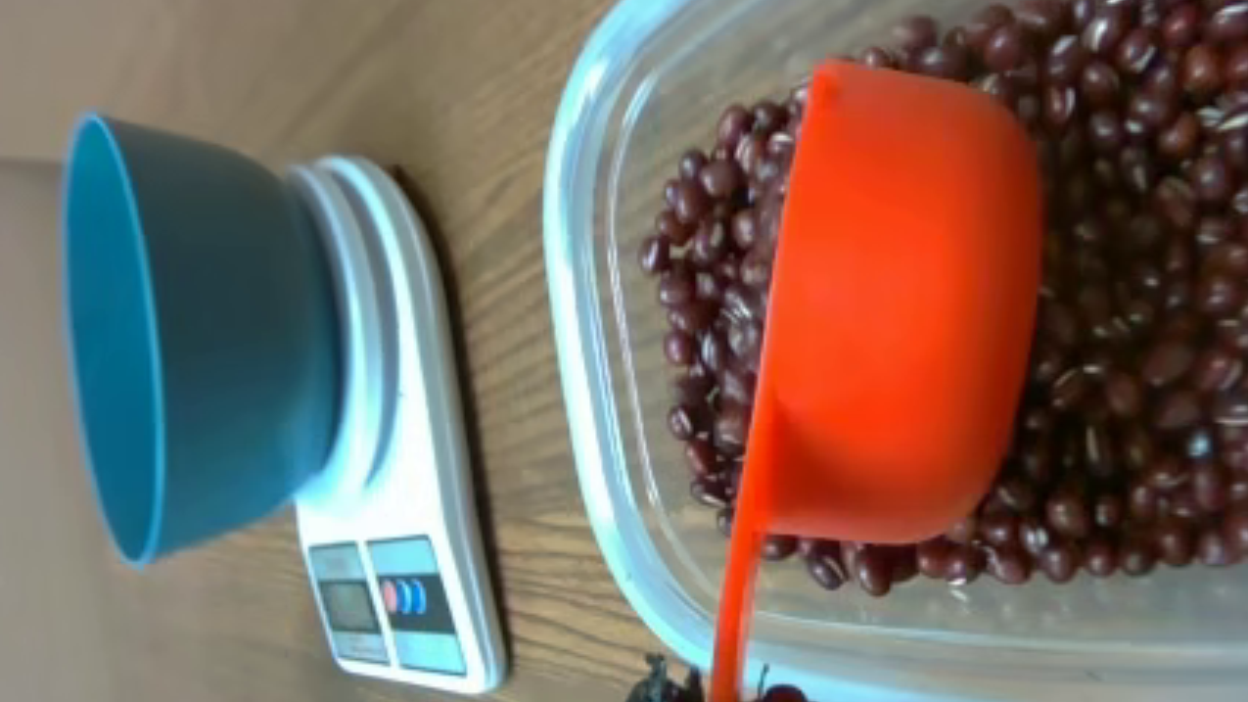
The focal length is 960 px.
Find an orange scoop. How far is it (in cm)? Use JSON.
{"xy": [908, 257], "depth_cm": 10.4}
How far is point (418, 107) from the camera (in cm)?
37.9
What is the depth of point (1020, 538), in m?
0.15
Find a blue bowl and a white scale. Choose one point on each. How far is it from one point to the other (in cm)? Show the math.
Blue bowl: pixel (198, 271), depth ≈ 30.1 cm
White scale: pixel (386, 506), depth ≈ 37.5 cm
Offset in the image plane ≈ 9.0 cm
Depth offset = 37.5 - 30.1 = 7.4 cm
Distance = √(offset in the image plane² + depth offset²) = √(9.0² + 7.4²) = 11.7 cm
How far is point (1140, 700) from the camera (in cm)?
10.3
